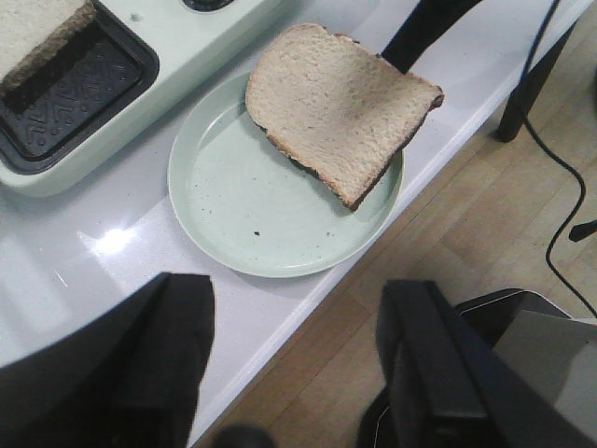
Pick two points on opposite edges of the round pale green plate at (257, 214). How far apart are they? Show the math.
Physical size ≈ 17.5 cm
Edges: (177, 137), (368, 240)
Size in pixels = sqrt((368 - 177)^2 + (240 - 137)^2) = 217 px
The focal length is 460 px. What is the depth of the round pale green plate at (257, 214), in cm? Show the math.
Depth = focal length * physical size / size in pixels = 460 * 17.5 / 217 = 37.1 cm
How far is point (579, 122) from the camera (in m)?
1.13
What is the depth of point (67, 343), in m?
0.08
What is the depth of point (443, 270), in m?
1.05
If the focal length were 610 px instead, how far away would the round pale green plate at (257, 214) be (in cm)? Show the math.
Depth = focal length * physical size / size in pixels = 610 * 17.5 / 217 = 49.2 cm
